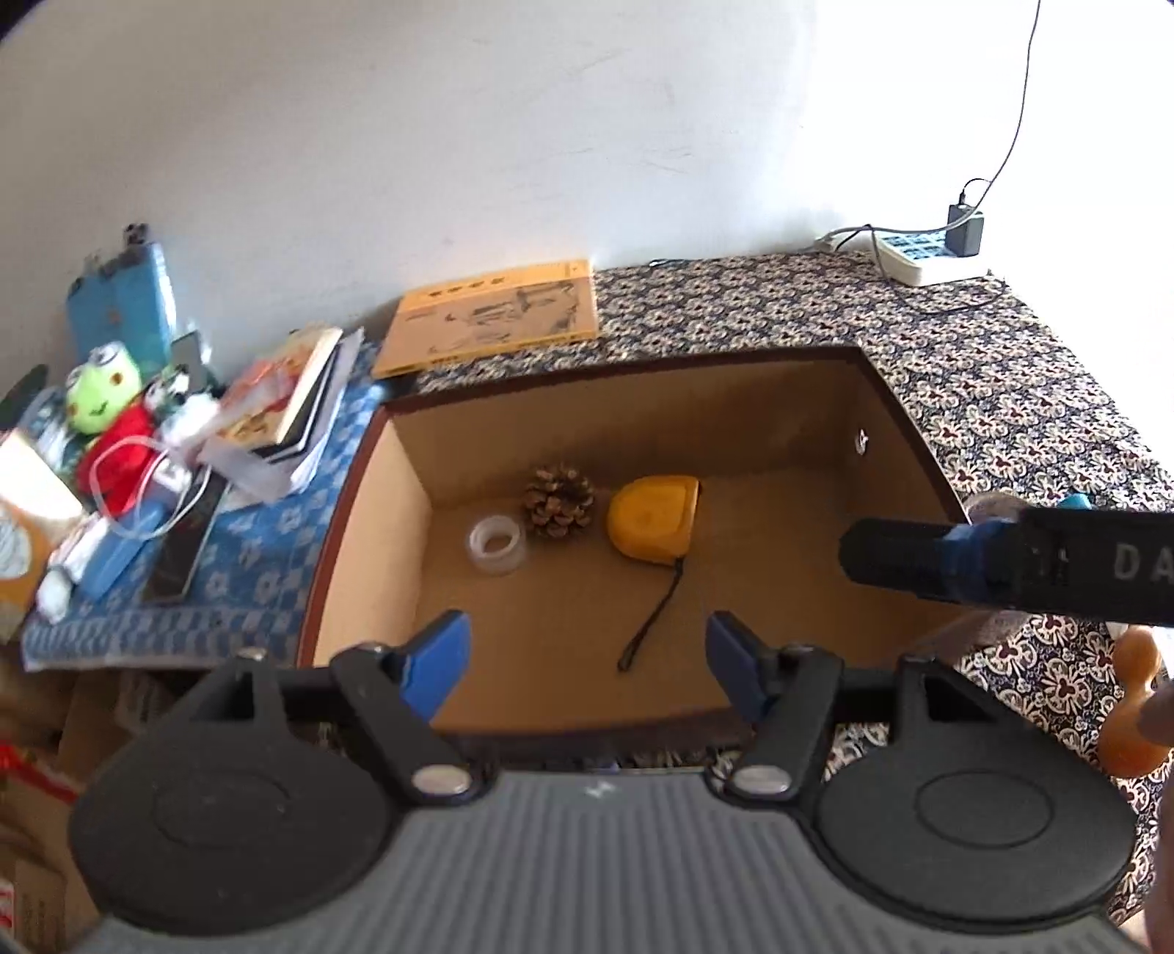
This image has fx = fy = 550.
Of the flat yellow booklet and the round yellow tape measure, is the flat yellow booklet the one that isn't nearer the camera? Yes.
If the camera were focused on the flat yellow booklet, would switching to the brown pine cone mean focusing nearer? Yes.
